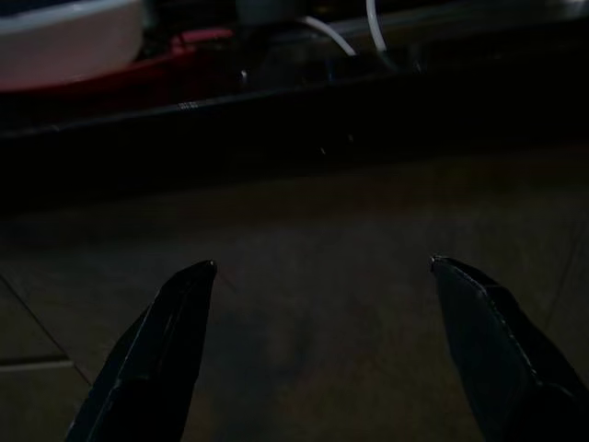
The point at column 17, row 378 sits 42.6 cm from the camera.
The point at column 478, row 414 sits 8.2 cm from the camera.
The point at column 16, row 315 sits 37.0 cm from the camera.
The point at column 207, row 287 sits 10.0 cm from the camera.
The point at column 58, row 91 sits 27.9 cm from the camera.
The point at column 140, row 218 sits 30.2 cm from the camera.
